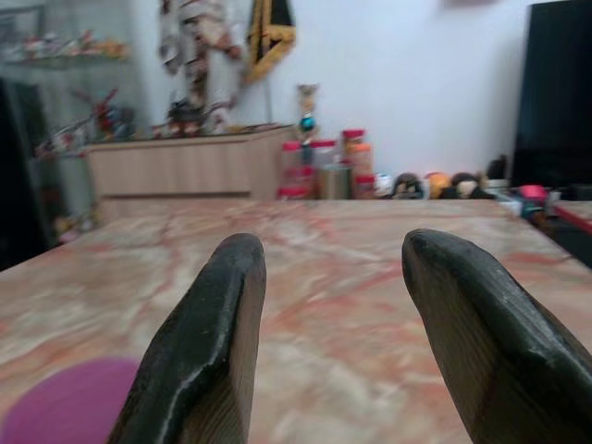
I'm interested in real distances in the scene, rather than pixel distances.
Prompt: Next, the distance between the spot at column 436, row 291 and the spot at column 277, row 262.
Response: roughly 0.48 meters

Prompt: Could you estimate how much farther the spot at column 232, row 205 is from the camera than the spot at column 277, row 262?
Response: The gap is 0.35 meters.

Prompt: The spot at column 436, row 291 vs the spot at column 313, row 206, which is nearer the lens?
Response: The spot at column 436, row 291 is closest.

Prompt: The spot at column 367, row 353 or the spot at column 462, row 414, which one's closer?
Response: The spot at column 462, row 414 is nearer.

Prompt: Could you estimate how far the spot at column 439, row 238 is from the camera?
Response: I'd say 0.09 meters.

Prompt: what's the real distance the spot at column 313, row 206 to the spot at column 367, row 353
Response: ~0.56 meters

